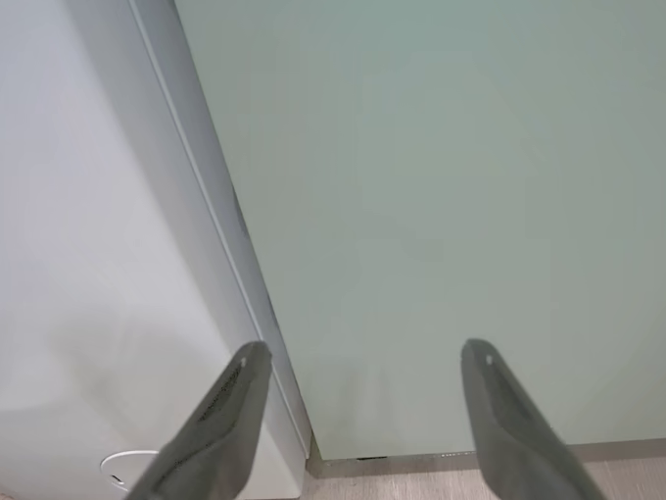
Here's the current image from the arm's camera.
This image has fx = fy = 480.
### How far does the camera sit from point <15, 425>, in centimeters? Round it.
38 centimeters.

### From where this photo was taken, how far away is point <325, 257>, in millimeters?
277 millimeters.

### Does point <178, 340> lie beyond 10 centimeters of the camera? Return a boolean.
True

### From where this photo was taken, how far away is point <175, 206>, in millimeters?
252 millimeters.

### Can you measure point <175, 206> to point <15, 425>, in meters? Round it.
0.27 meters.

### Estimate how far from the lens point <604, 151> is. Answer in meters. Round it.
0.23 meters.

